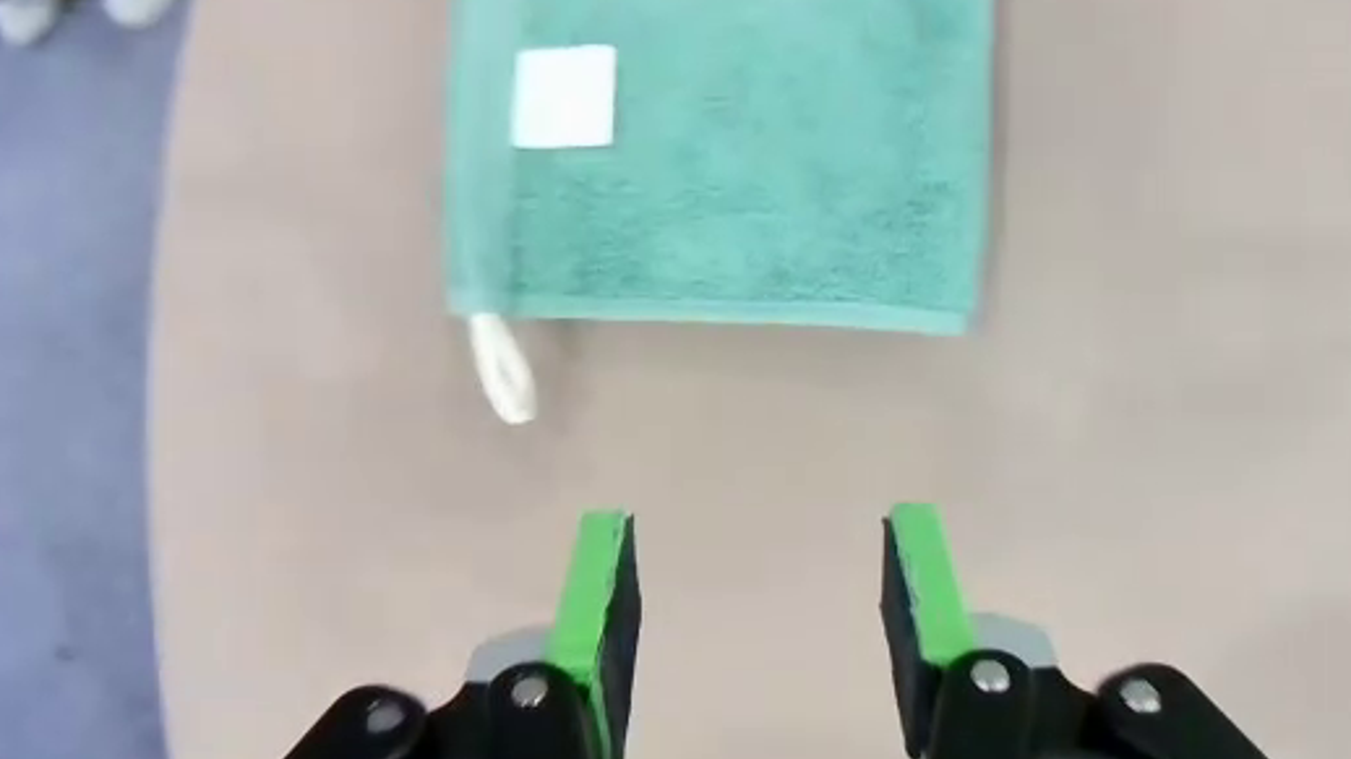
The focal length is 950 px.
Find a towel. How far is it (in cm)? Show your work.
Pixel: (742, 9)
Endpoints: (452, 46), (992, 46)
Apparent size = 992 − 452 = 540 px
True size ≈ 17.3 cm
Depth = focal length × true size / apparent size = 950 × 17.3 / 540 = 30.4 cm
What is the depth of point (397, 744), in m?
0.09
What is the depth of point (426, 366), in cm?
28.8
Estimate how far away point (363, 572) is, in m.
0.29
